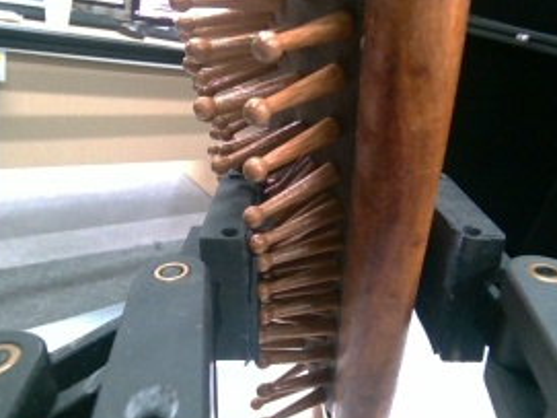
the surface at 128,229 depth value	180 centimeters.
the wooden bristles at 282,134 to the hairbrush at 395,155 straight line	3 centimeters.
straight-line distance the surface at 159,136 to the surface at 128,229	43 centimeters.
